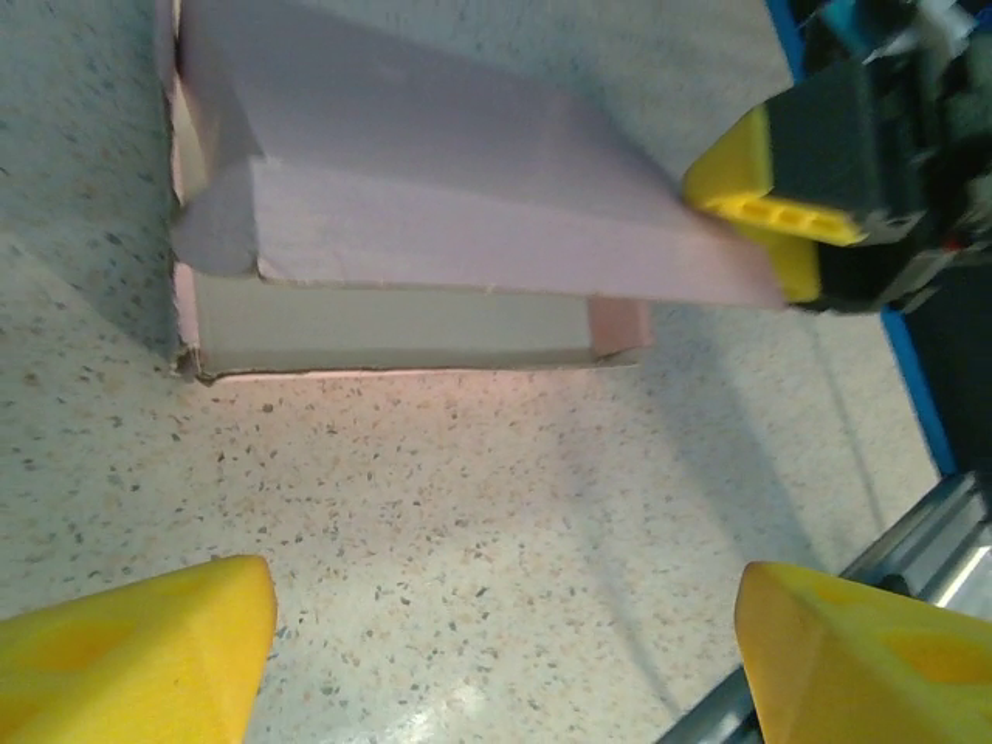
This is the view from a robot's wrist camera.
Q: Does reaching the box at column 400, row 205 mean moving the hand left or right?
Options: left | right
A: left
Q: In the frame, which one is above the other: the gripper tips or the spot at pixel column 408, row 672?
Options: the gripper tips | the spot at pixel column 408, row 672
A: the gripper tips
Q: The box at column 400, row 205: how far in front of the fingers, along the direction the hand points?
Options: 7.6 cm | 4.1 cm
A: 7.6 cm
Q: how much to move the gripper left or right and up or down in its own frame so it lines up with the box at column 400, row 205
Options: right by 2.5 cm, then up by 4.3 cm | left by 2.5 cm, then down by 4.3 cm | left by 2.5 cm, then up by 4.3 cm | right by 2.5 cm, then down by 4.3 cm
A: left by 2.5 cm, then up by 4.3 cm
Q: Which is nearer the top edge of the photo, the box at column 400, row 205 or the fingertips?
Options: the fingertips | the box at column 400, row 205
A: the box at column 400, row 205
